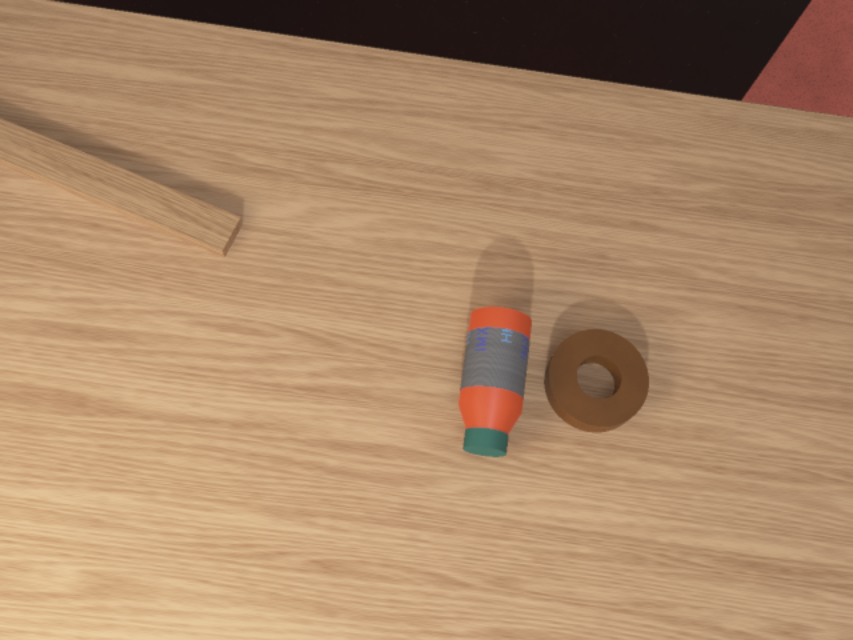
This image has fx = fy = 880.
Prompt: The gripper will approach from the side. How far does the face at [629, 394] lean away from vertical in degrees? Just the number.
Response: 90

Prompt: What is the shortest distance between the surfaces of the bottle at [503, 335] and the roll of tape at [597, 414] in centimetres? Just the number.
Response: 1.6

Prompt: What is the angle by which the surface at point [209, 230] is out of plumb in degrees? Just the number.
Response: 90

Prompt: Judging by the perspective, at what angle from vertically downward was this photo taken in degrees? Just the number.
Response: 20

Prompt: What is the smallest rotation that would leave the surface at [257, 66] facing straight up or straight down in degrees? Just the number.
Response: 0

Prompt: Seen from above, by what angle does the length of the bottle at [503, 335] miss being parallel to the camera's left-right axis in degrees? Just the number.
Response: 82

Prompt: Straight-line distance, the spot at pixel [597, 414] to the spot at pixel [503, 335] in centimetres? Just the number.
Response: 8.8

